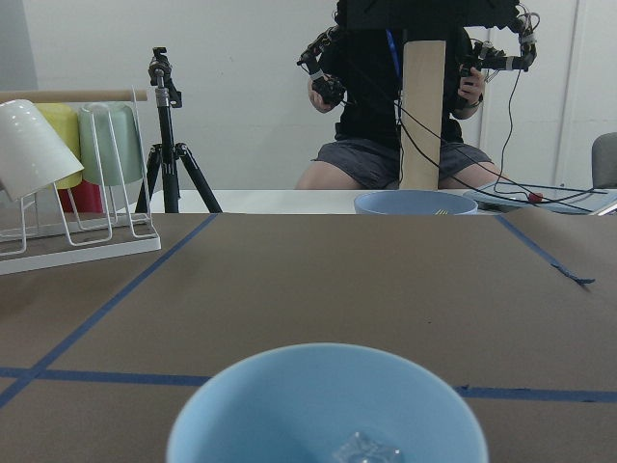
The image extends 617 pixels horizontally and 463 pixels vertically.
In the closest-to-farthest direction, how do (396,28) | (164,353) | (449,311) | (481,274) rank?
(164,353)
(449,311)
(481,274)
(396,28)

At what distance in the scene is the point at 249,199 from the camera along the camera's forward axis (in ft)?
4.00

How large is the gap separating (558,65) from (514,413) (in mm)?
2557

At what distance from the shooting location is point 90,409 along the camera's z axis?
24.9 centimetres

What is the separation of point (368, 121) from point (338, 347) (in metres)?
1.42

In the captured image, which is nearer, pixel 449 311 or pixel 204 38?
pixel 449 311

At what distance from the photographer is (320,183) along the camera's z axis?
1.38 metres

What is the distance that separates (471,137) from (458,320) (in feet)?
7.58

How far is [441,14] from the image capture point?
1090 millimetres

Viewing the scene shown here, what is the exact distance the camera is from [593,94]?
7.613ft

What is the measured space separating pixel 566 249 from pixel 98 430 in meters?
0.47

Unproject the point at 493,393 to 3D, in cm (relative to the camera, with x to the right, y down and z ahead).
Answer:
(10.6, 9.1, 25.7)

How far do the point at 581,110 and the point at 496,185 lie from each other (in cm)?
159.4

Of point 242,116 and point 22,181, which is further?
point 242,116

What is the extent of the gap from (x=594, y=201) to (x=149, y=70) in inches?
37.38

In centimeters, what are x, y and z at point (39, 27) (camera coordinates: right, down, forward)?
(-140.8, -107.8, 232.4)

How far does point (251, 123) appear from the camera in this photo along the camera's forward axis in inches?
95.45

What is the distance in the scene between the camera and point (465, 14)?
1089 mm

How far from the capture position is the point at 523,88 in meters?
2.34

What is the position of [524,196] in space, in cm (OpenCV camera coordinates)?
(50.6, -8.8, 105.0)

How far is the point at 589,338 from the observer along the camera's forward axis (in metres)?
0.31

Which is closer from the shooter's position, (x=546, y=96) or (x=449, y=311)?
(x=449, y=311)

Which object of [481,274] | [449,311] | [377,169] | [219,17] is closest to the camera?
[449,311]
